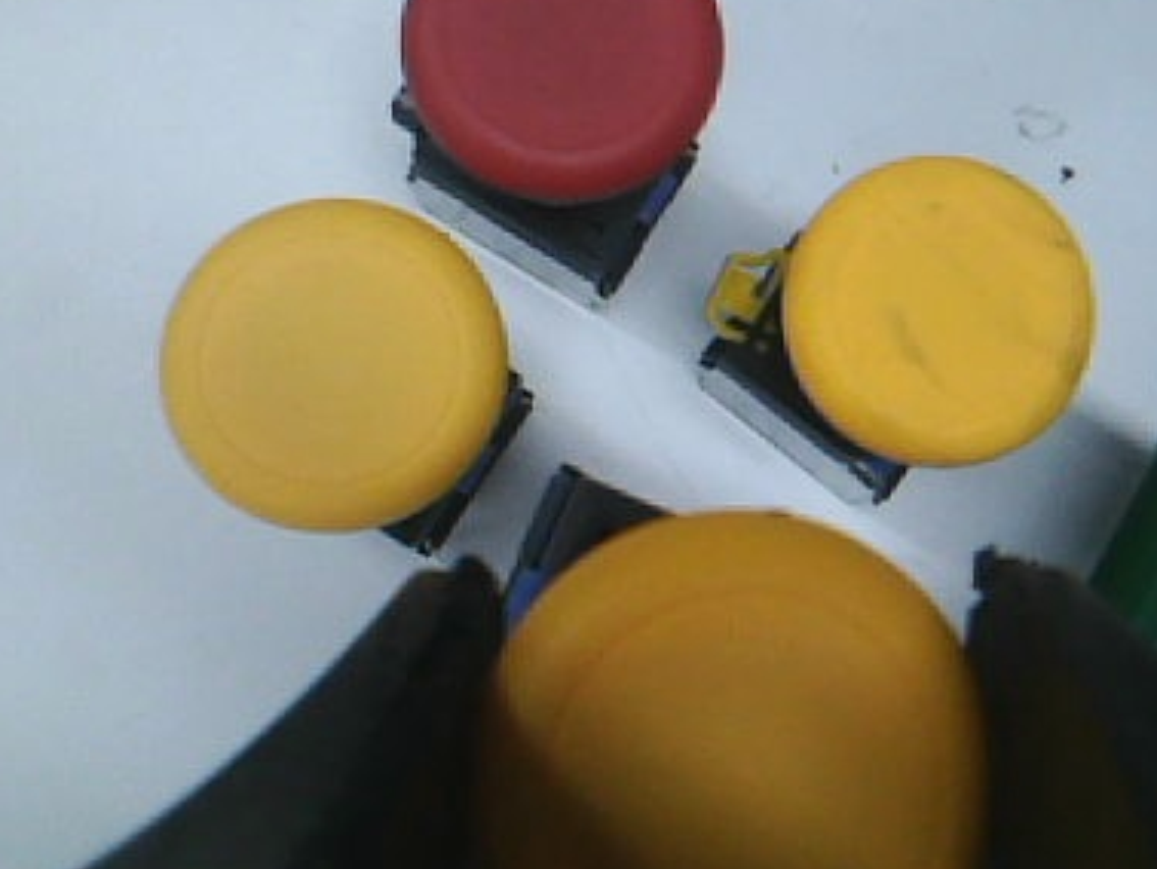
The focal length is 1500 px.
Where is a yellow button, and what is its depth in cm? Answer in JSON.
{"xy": [335, 350], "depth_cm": 16.9}
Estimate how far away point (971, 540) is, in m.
0.254
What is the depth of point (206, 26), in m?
0.249
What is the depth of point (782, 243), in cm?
25.7
